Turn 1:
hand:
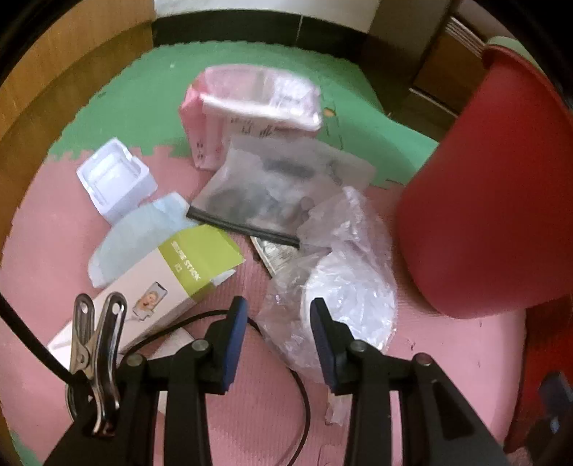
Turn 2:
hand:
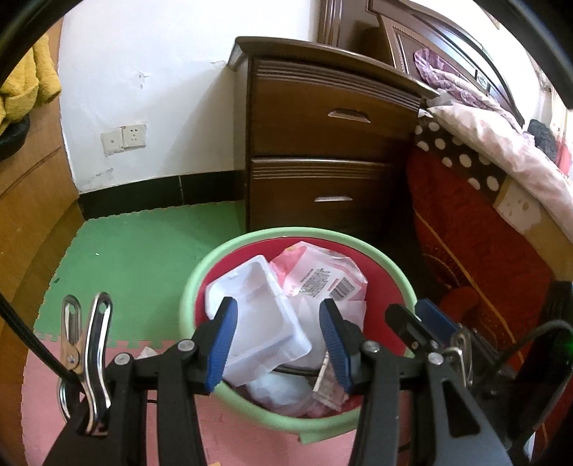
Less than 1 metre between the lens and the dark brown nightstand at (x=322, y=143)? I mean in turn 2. yep
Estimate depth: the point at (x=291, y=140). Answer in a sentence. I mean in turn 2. That's 0.396 metres.
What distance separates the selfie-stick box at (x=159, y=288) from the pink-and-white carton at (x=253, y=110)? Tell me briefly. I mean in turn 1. Best guess: 0.151 metres.
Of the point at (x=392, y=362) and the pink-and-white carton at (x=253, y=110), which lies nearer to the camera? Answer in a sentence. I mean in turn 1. I'd say the point at (x=392, y=362).
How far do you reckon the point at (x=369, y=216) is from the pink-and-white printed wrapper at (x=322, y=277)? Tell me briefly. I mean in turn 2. Somewhere around 0.379 metres.
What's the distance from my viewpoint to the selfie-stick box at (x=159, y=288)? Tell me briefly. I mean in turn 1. Maybe 0.147 metres.
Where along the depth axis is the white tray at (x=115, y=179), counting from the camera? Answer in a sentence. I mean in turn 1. It's roughly 0.218 metres from the lens.
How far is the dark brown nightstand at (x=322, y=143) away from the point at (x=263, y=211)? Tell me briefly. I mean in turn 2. Somewhere around 0.191 metres.
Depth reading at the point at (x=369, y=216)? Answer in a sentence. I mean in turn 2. I'd say 0.582 metres.
